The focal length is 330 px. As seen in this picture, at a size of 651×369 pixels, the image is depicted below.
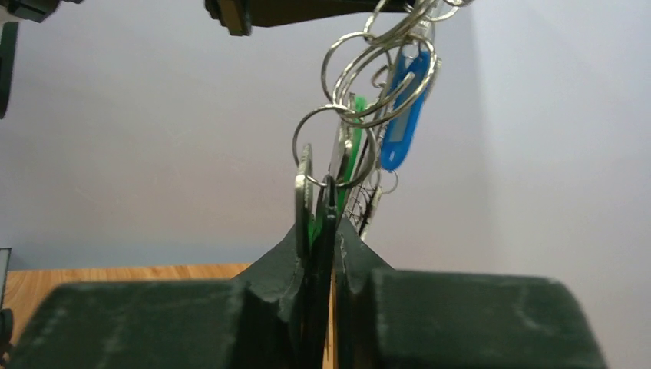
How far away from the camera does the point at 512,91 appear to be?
701mm

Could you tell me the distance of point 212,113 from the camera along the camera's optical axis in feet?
2.10

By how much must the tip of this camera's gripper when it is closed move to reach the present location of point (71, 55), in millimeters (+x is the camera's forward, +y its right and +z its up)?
(334, -366, 206)

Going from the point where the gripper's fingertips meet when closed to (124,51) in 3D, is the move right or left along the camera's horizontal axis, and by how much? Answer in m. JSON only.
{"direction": "left", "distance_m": 0.309}

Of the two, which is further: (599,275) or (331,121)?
(331,121)

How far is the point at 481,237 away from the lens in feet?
2.31

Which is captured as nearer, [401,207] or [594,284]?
[594,284]

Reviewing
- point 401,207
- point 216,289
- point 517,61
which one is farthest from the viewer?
point 401,207

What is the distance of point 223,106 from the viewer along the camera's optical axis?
0.65 m

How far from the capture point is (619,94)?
0.57 metres

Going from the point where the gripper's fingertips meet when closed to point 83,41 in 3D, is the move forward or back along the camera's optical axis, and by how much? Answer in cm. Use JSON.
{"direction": "forward", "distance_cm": 33.6}

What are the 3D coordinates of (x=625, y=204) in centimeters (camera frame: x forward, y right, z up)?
(54.7, 50.9, -3.6)

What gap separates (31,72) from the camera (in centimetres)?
46.5

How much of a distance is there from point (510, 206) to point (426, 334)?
74.4 centimetres

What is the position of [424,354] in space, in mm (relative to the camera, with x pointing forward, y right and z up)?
(30, 9, -16)

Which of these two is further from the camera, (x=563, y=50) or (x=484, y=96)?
(x=484, y=96)

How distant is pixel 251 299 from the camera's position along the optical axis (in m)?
0.04

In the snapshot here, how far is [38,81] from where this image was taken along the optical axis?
0.47 meters

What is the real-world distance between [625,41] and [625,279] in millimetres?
411

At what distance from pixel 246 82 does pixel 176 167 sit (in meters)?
0.21

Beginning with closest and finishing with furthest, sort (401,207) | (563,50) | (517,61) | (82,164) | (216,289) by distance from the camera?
(216,289) < (82,164) < (563,50) < (517,61) < (401,207)

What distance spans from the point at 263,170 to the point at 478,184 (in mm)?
482

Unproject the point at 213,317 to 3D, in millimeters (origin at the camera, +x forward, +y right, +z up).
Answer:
(34, -11, -14)

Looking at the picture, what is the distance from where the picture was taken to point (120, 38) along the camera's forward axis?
20.07 inches

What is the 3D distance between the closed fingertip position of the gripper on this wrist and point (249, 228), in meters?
0.67

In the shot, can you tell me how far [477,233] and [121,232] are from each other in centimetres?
72.3

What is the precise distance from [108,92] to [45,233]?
0.856 ft
